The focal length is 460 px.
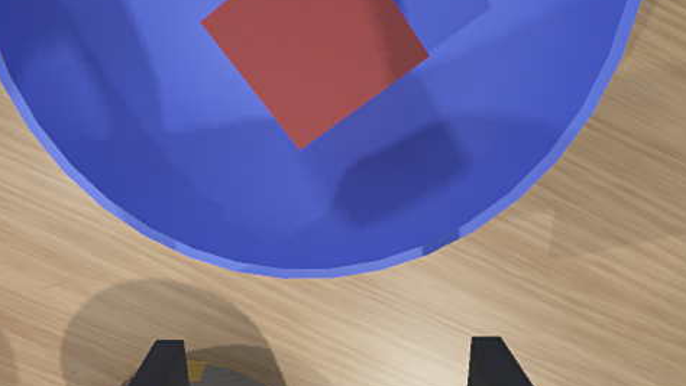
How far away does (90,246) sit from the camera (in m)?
0.161

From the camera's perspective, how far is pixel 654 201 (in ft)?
0.523

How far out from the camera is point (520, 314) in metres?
0.174

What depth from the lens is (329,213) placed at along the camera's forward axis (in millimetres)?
138

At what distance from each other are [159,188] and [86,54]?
0.042m

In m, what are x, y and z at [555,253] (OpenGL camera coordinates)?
(0.073, -0.021, -0.166)

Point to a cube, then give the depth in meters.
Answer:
(316,32), 0.099 meters

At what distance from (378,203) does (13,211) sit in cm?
12.9

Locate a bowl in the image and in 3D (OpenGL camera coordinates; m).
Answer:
[210, 143], at (-0.041, 0.015, -0.138)

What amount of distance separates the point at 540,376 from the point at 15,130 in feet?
0.685

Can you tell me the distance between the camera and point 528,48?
0.405 feet

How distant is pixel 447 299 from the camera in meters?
0.172

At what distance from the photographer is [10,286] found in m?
0.167

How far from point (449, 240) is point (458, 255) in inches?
1.77

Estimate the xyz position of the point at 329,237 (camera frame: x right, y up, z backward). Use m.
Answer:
(-0.004, -0.013, -0.133)

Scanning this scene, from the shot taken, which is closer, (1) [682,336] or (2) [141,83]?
(2) [141,83]

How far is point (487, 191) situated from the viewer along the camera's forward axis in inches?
4.85
